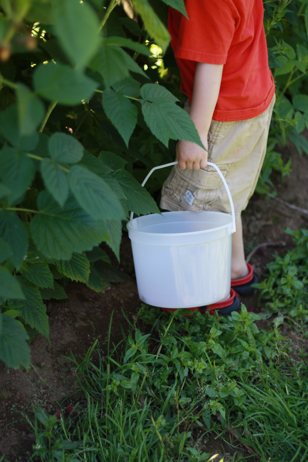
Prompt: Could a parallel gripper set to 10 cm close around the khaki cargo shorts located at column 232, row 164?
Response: no

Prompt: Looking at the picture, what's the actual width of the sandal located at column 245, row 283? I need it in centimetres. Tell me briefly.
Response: The sandal located at column 245, row 283: about 7.4 cm.

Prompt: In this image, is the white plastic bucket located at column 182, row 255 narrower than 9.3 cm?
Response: no

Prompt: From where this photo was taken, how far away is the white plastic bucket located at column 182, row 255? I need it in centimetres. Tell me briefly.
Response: Looks like 88.4 cm.

